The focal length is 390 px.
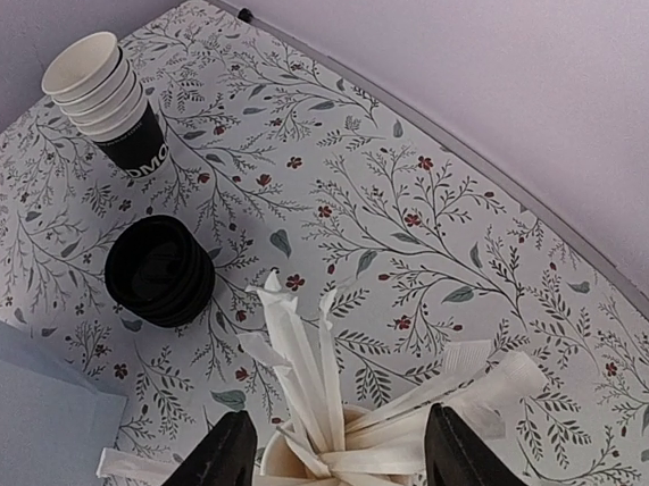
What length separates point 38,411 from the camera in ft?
0.696

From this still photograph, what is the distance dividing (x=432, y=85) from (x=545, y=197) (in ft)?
0.598

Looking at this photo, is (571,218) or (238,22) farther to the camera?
(238,22)

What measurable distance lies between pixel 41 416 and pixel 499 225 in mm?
448

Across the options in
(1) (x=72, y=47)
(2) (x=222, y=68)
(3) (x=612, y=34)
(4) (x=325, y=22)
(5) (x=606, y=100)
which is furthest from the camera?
(2) (x=222, y=68)

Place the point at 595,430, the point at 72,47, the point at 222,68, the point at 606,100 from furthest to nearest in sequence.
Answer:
the point at 222,68 > the point at 72,47 > the point at 595,430 > the point at 606,100

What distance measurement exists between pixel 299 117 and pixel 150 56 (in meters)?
0.331

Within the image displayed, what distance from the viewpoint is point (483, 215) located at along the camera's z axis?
1.249ft

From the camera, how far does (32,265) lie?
15.83 inches

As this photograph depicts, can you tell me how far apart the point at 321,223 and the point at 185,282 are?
0.499 feet

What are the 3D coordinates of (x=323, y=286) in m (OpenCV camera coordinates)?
(-0.001, 0.041, 0.362)

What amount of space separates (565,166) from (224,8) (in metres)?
0.631

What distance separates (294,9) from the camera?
0.505 meters

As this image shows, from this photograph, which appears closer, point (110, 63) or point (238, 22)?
point (110, 63)

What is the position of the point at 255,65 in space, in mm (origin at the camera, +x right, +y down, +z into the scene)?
(-102, -257, 517)

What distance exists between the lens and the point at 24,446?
199 millimetres

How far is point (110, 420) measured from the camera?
0.301m

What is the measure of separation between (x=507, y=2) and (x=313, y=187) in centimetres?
27.0

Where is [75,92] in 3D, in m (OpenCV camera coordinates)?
(-0.228, -0.135, 0.284)

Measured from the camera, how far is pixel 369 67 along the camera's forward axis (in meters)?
0.476

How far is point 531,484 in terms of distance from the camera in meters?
0.261

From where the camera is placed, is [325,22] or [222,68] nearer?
[325,22]

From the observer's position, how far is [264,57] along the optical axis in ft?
1.720
